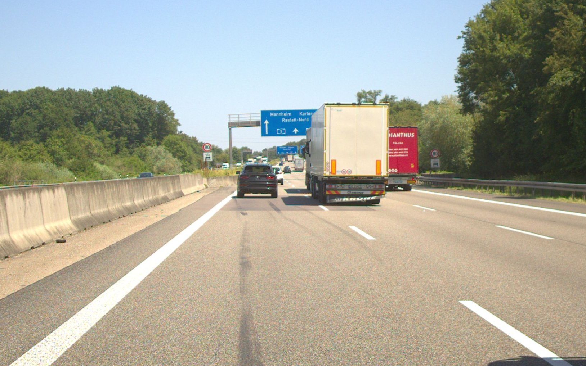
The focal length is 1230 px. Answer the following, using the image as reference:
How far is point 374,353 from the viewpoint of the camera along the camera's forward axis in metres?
10.1

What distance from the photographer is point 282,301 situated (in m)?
14.1

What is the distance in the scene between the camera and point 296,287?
51.1 feet

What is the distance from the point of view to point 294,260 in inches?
791

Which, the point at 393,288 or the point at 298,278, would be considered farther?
the point at 298,278

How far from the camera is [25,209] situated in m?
22.6

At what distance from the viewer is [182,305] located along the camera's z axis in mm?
13605

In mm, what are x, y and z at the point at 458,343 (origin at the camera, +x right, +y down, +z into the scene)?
(1418, 1370, 10601)

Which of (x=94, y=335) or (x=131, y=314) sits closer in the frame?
(x=94, y=335)

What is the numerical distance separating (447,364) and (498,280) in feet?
23.2

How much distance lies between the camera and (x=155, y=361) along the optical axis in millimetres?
9650

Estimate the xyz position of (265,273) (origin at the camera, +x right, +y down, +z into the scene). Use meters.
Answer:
(-0.39, 1.29, 17.73)

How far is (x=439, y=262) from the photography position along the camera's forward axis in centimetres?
1964

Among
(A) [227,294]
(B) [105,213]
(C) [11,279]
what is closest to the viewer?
(A) [227,294]

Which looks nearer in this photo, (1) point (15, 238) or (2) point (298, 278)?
(2) point (298, 278)

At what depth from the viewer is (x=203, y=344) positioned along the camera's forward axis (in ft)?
34.4

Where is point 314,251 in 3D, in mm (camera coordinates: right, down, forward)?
(386, 1218, 21976)

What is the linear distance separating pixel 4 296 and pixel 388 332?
5285mm

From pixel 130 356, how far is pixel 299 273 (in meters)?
7.56

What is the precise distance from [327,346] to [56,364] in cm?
246

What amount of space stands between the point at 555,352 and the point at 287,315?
3.36 m

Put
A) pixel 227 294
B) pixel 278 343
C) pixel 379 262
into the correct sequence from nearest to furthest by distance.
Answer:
pixel 278 343, pixel 227 294, pixel 379 262

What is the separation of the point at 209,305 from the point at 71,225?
46.1ft
